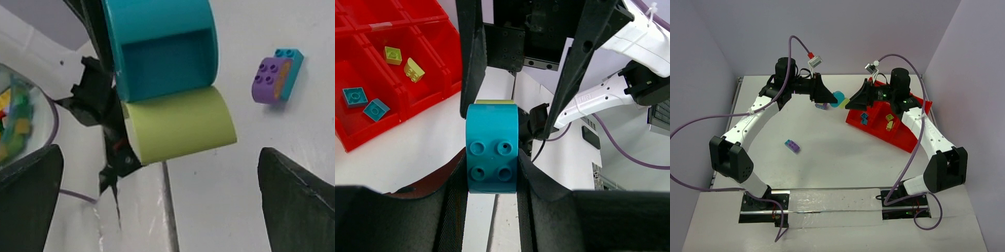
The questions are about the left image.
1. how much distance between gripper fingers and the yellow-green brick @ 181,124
2.7 centimetres
